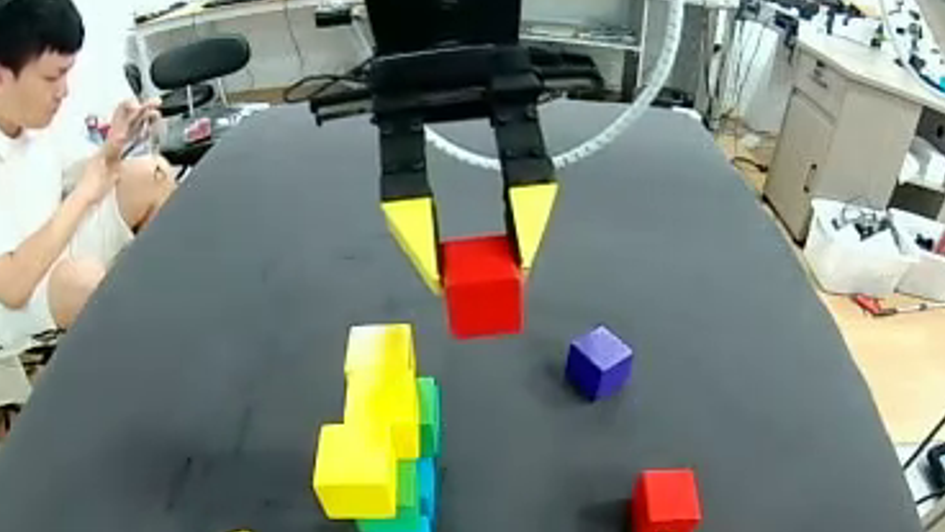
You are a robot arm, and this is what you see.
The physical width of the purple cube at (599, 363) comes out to 4.4 cm.
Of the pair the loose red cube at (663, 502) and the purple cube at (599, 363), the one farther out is the purple cube.
